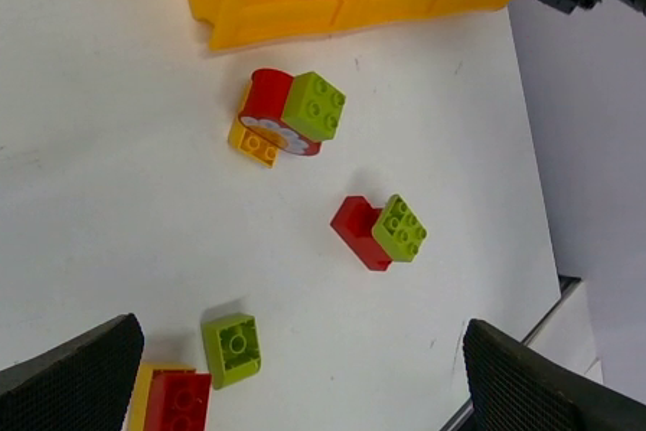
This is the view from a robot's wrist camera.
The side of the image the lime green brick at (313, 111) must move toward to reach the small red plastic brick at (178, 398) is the left.
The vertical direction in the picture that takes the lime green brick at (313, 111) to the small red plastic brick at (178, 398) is down.
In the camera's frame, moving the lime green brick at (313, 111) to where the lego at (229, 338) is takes 6 centimeters to the left, 15 centimeters down and 3 centimeters forward.
